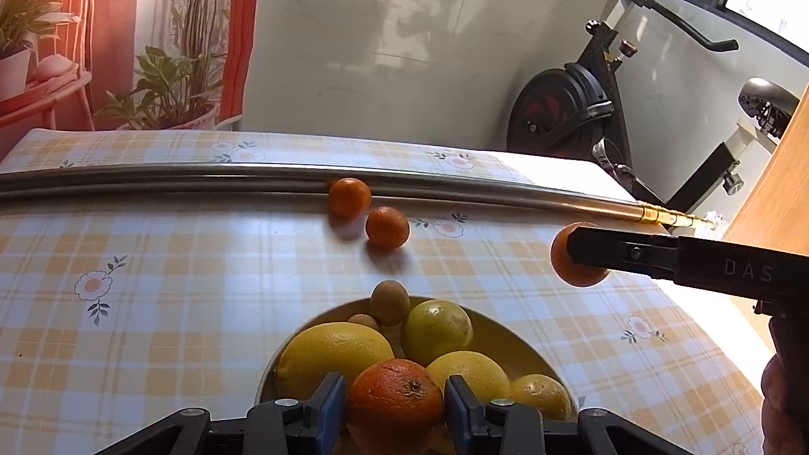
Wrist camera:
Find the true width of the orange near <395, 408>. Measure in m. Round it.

0.03 meters

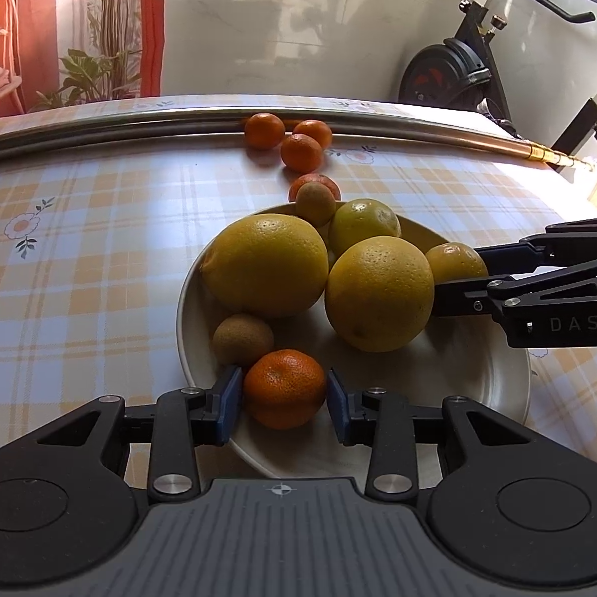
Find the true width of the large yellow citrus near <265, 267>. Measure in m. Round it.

0.06 meters

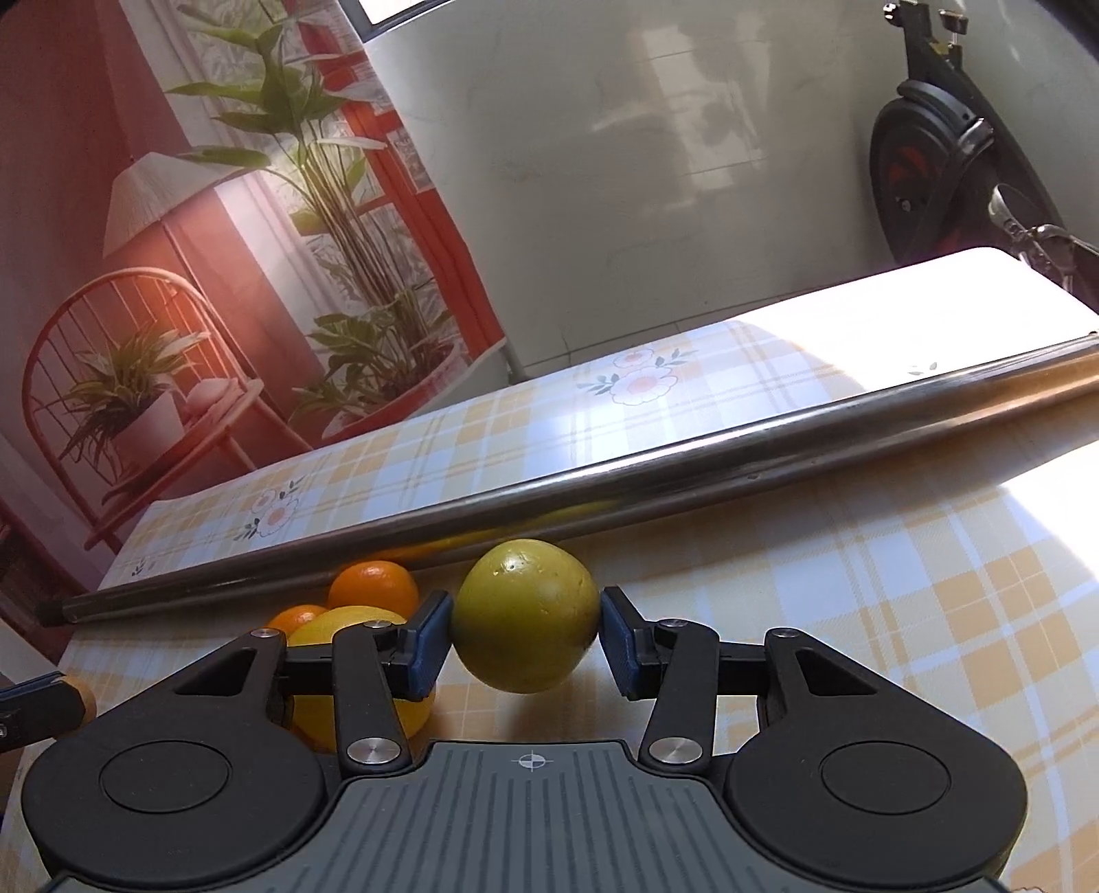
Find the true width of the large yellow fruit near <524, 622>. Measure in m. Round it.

0.04 meters

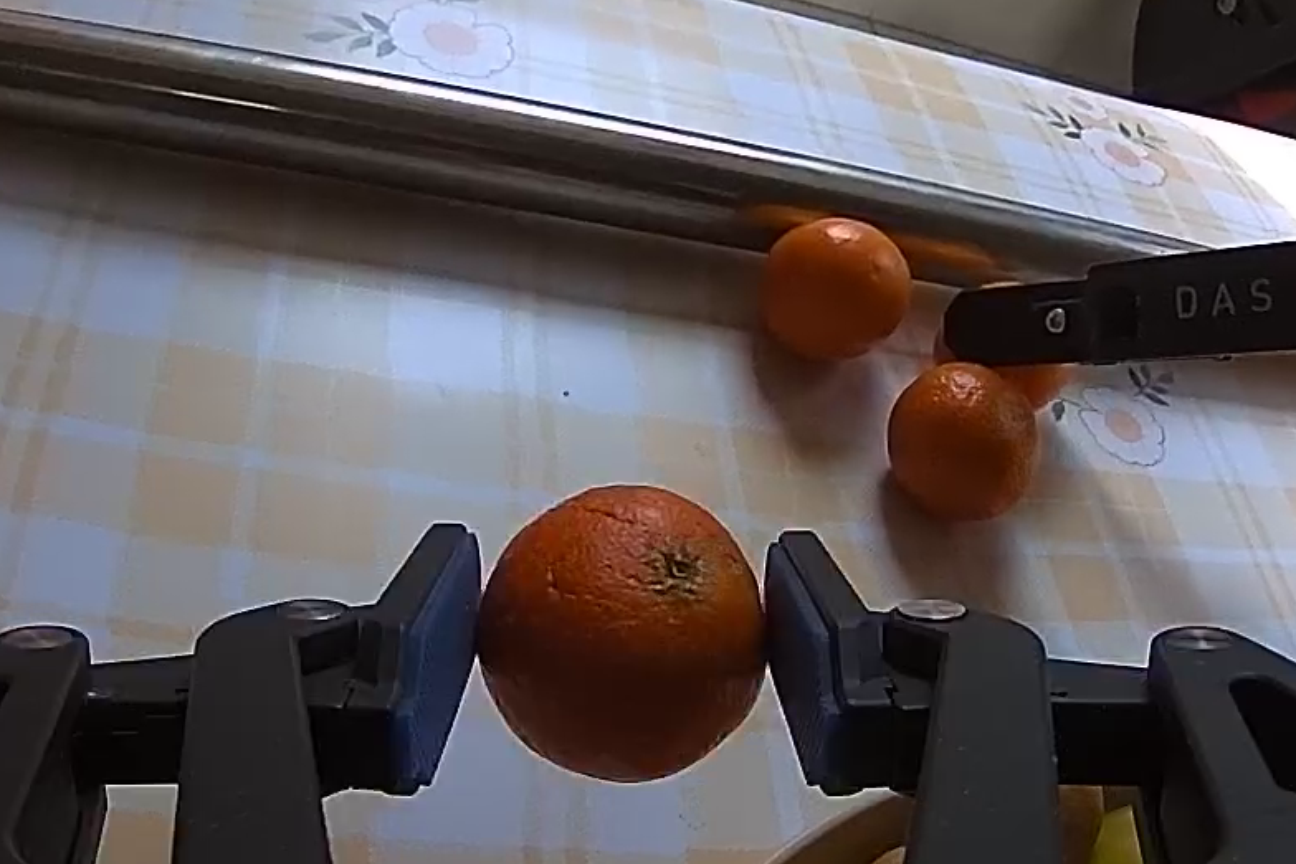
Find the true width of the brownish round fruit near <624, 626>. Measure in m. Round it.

0.03 meters

